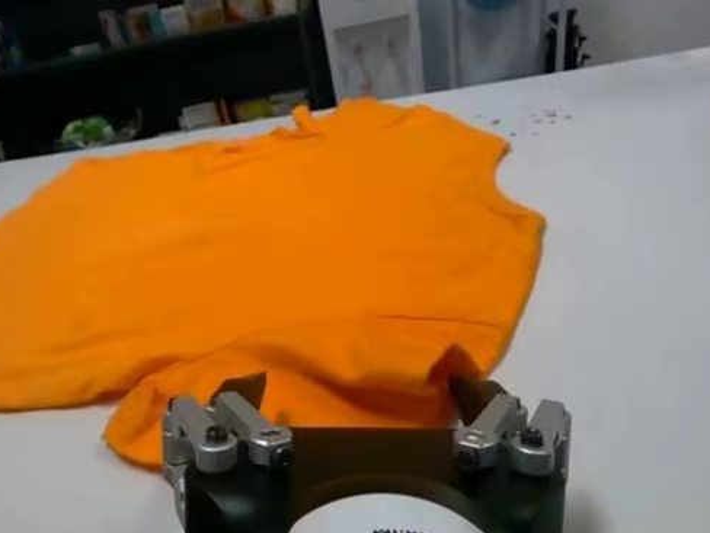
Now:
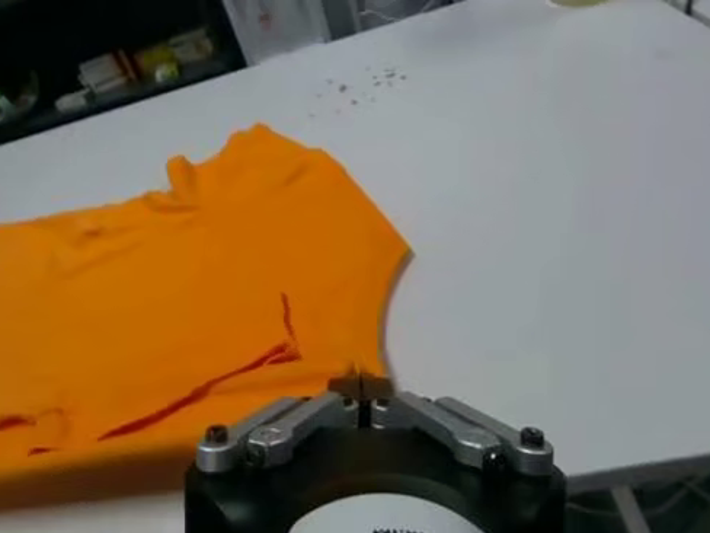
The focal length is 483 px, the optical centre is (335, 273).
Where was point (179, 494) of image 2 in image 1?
out of view
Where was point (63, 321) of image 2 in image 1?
[175, 301]
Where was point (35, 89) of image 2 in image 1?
[138, 124]
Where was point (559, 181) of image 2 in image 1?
out of view
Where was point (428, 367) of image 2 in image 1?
[705, 418]
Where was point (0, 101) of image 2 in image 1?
[105, 129]
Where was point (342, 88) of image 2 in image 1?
[495, 121]
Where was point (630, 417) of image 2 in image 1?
out of view
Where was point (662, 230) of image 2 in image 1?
out of view
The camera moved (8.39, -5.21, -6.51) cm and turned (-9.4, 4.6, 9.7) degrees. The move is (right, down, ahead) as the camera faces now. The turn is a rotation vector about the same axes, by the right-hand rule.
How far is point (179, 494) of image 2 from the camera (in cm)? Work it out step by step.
Match in image 1: out of view, so can't triangulate
Depth by eye: about 25.9 cm
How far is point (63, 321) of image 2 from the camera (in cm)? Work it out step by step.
Match in image 1: (175, 301)
Lens distortion: small
With the camera's turn undone = (175, 301) rotated by (9.4, -4.6, -9.7) degrees = (131, 252)
Disparity in y = 252 - 321 = -69 px
Pixels from centre = 252 - 273 = -21 px
Depth = (focal length * move down - pixels from centre * move ahead) / disparity = (483 * (-5.21) - (-21) * (-6.51)) / (-69) = (-2516.43 - 136.71) / (-69) = -2653.14 / (-69) = 38.5 cm
